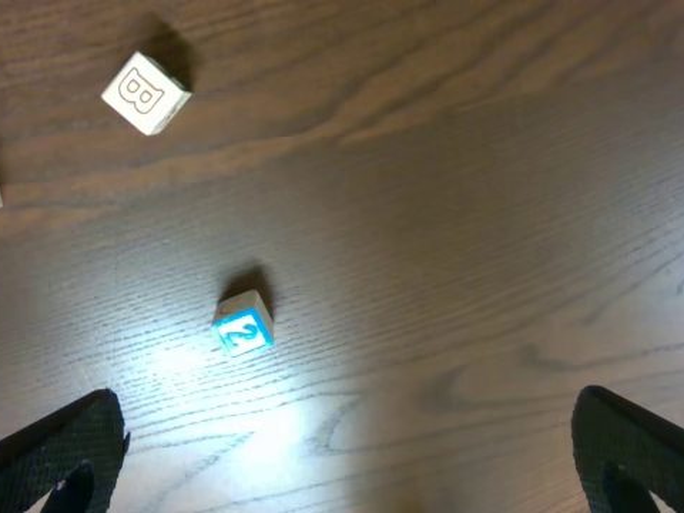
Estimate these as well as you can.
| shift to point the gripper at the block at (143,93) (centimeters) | left by 10.2, then up by 4.8 |
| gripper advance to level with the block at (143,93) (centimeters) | 17.6 |
